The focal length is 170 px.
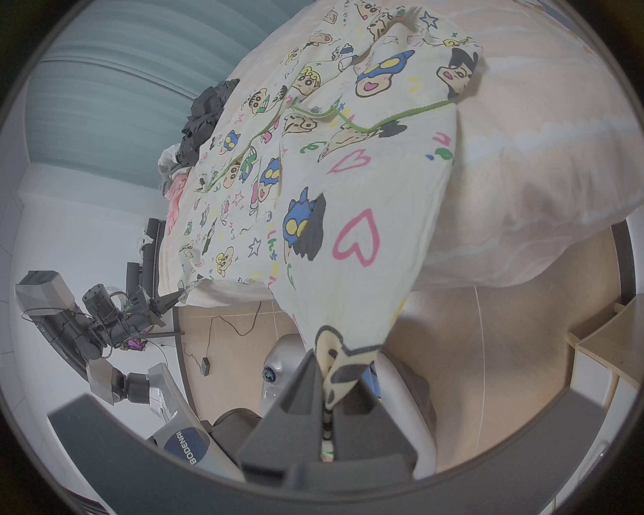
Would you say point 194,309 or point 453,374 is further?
point 194,309

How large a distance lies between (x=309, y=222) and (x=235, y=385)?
1389 mm

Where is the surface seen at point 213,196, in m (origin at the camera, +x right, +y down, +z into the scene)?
(-0.218, -0.123, 0.303)

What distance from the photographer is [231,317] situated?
1027 mm

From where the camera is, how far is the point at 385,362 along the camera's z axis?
29.5cm

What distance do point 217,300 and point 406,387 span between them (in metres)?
0.499

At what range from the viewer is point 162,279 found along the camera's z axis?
63.0 centimetres

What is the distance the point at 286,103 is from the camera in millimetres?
174

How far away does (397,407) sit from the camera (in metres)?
0.248

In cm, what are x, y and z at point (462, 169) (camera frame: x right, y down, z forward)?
(9.4, -5.9, 8.8)

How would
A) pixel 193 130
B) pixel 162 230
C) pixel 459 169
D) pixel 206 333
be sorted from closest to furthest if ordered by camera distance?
pixel 459 169, pixel 193 130, pixel 206 333, pixel 162 230

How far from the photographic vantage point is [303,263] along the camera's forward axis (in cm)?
8.8

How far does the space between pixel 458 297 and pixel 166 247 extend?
3.954ft

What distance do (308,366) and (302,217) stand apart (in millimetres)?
76

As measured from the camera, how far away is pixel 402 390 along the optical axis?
0.850ft

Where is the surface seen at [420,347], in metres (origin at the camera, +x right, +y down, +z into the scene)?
(0.291, 0.264, 0.438)

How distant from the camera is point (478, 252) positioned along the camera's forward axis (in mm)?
118

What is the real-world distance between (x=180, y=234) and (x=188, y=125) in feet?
1.666

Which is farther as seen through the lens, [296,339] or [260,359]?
[260,359]

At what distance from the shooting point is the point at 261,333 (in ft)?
2.780

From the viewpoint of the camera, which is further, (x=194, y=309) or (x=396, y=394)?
(x=194, y=309)

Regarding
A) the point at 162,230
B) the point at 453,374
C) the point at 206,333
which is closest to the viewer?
the point at 453,374

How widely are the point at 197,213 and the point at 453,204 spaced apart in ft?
1.543
